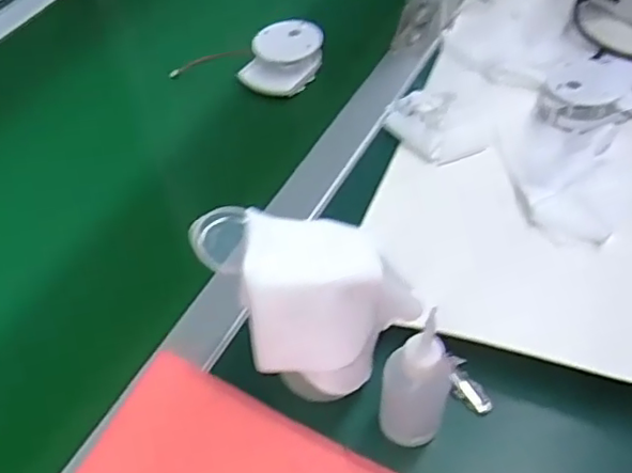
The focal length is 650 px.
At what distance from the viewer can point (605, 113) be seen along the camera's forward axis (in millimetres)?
548

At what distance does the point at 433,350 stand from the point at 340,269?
63 millimetres

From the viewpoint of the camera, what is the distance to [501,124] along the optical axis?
1.878 feet

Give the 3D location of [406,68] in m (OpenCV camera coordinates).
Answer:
(0.088, -0.162, 0.635)

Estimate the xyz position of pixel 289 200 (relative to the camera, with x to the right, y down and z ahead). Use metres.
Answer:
(-0.022, -0.030, 0.538)

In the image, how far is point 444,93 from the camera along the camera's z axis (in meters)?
0.586

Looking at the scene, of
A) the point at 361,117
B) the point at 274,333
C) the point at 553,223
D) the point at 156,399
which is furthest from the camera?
the point at 361,117

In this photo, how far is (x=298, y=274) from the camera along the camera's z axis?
0.334 metres

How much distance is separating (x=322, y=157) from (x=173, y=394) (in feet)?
0.831

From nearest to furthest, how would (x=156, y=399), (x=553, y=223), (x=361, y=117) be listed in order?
(x=156, y=399) < (x=553, y=223) < (x=361, y=117)

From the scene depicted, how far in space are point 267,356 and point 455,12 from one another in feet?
1.532

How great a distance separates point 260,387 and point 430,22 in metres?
0.415

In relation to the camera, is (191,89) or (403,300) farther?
(191,89)

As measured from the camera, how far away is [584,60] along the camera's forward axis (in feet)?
2.012

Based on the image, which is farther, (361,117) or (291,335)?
(361,117)

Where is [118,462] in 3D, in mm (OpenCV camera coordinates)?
(-114, 131, 372)

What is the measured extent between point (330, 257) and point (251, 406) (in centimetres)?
11.8

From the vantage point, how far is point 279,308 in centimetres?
34.0

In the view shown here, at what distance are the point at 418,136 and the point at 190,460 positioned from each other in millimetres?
318

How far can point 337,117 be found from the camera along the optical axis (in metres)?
0.602

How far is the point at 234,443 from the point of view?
0.383 m

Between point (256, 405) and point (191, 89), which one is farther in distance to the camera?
point (191, 89)

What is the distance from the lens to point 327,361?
14.20 inches
